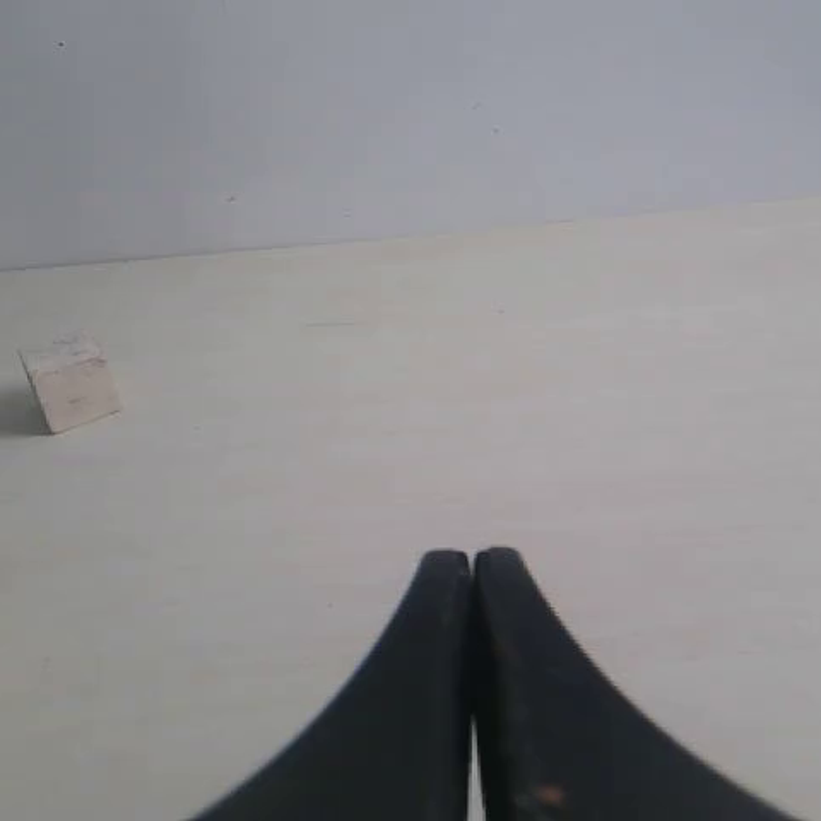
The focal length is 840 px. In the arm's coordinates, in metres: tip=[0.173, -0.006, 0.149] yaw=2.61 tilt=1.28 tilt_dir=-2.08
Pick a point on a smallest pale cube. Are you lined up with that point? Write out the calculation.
Smallest pale cube: pixel (70, 375)
Where the gripper would land if lowered straight down: below the picture
Gap right in the picture ≈ -0.224 m
Gap up in the picture ≈ 0.304 m
Picture right, in the arm's axes = (cos(yaw), sin(yaw)) = (cos(2.61), sin(2.61)) = (-0.862, 0.507)
Picture up, in the arm's axes = (-sin(yaw), cos(yaw)) = (-0.507, -0.862)
Move = gap right × picture right + gap up × picture up = -0.224 × (-0.862, 0.507) + 0.304 × (-0.507, -0.862) = (0.039, -0.376) m
Goal = tip + move = (0.173, -0.006) + (0.039, -0.376) = (0.212, -0.382) m
Distance to move = √(0.039² + (-0.376)²) = 0.378 m
Lined up (within 0.02 m)? 0.378 ≥ 0.02, so no
